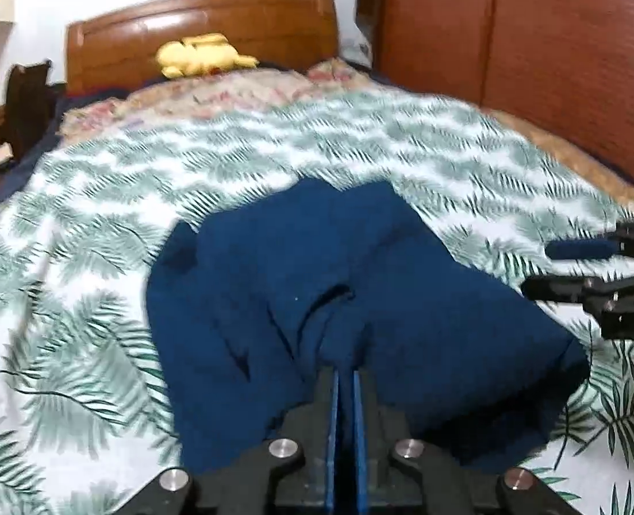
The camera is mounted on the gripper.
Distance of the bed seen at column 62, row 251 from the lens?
372 mm.
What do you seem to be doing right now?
Handling or folding a dark blue cloth item
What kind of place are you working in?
You are in what looks like a bedroom, working over a bed with a leaf-patterned cover.
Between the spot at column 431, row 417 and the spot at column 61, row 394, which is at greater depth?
The spot at column 61, row 394 sits farther back.
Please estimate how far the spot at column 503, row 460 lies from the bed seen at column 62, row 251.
About 502 mm.
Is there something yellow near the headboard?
Yes, a yellow item that looks like a soft toy is lying near the headboard.
